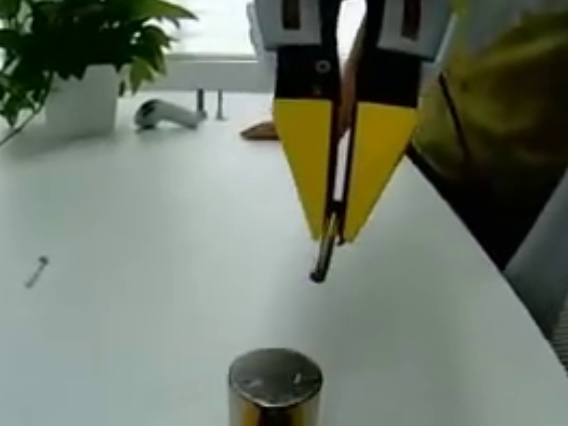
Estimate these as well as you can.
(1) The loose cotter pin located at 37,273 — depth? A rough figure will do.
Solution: 256 millimeters
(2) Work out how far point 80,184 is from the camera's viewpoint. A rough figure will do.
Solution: 453 millimeters
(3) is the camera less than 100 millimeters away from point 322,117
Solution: no
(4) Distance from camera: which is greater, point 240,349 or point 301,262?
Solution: point 301,262
